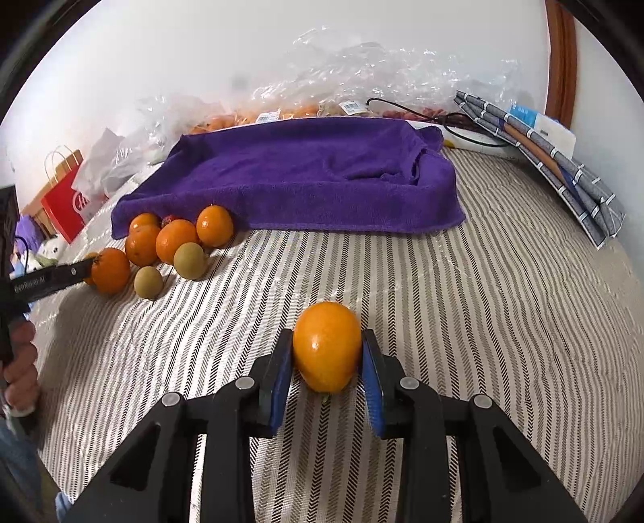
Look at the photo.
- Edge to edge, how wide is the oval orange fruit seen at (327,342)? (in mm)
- 29 millimeters
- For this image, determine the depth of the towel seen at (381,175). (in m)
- 0.228 meters
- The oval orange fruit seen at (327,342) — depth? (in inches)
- 3.9 inches
